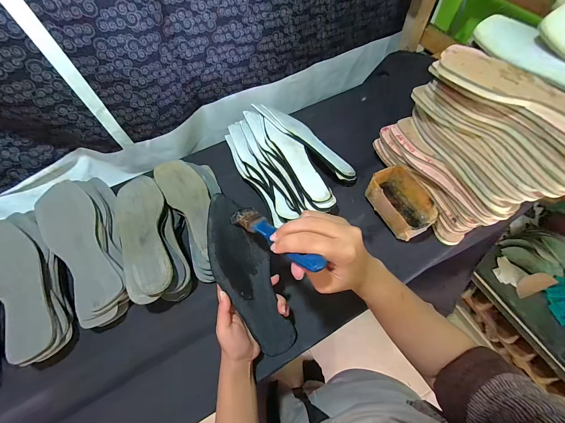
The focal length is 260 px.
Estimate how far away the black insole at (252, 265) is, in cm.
36.3
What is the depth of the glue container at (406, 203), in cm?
48.6
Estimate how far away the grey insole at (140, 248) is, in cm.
43.6
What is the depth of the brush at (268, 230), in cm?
27.9
